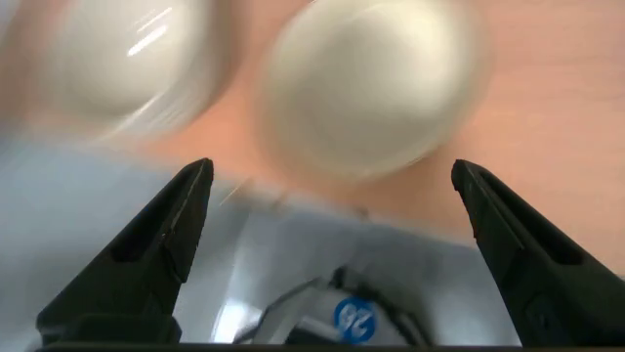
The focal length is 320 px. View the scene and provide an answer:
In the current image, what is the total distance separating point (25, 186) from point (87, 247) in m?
0.147

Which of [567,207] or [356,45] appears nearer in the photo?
[567,207]

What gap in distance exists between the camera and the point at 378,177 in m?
0.230

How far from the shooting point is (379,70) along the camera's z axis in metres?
0.256

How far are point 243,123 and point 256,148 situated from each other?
0.029 meters

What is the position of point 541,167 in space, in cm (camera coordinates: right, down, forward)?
(14.5, -0.4, 19.8)

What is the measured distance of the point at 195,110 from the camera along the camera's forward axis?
0.303 m

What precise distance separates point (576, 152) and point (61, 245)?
0.660 m

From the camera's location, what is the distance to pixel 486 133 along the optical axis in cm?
21.5

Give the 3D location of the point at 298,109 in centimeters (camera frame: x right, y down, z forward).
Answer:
(-1.1, -5.5, 26.9)

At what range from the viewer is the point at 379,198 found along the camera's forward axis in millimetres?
224

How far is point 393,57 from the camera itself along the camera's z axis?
0.838ft

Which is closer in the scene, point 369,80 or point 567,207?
point 567,207

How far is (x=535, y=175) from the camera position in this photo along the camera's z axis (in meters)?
0.198

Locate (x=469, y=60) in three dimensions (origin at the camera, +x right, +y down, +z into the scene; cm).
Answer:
(11.8, -8.6, 23.7)

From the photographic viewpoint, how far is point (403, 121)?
9.31 inches

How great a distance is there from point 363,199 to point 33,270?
544mm

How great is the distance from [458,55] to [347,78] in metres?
0.086

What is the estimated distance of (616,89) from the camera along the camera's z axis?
20.0 centimetres

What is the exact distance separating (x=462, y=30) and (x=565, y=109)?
9.3 centimetres
